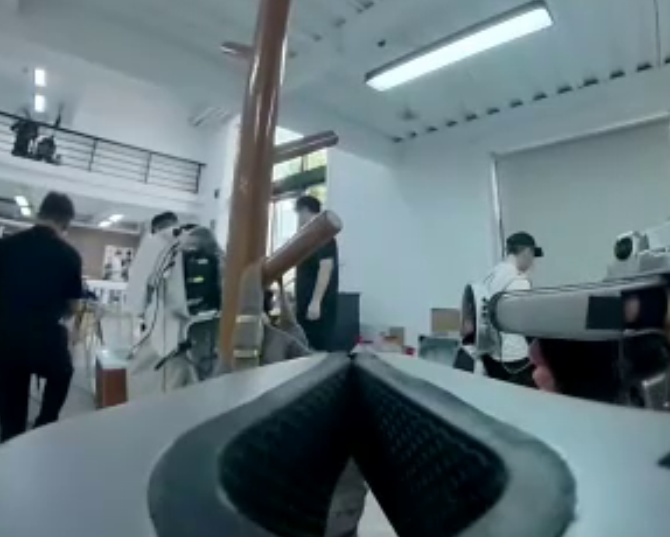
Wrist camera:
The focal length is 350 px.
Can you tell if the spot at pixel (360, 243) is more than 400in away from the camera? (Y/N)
N
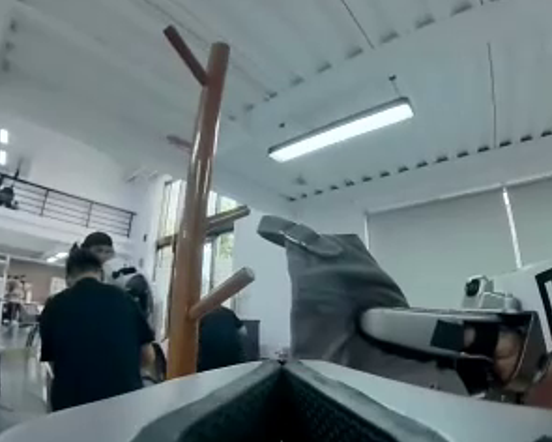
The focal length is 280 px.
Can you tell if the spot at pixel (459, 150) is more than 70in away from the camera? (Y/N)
Y
